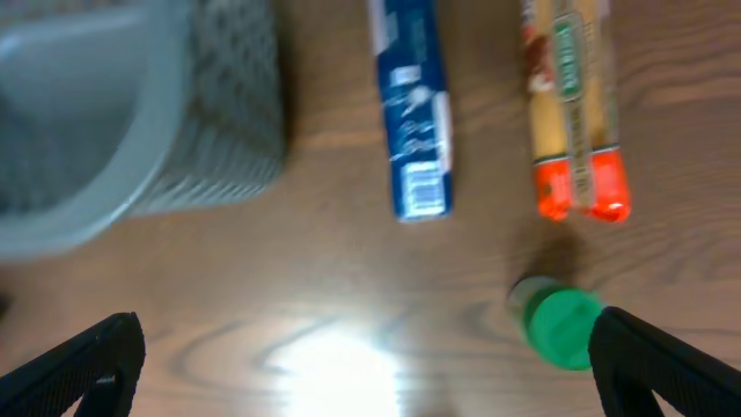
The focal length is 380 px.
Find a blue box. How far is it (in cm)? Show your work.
Pixel: (412, 110)
Opposite edges: (384, 111), (448, 103)
Span in the image = √((448 - 384)² + (111 - 103)²) = 64 px
True span ≈ 5.8 cm
Distance from the camera = focal length × true span / span in the image = 380 × 5.8 / 64 = 34.4 cm
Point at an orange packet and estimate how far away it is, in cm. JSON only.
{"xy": [574, 116], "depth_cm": 34.0}
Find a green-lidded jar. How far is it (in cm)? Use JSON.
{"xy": [560, 324], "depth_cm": 30.2}
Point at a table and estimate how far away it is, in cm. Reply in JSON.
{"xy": [371, 371], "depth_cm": 40.1}
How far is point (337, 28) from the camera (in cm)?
42.3
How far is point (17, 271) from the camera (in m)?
0.459
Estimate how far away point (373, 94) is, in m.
0.414
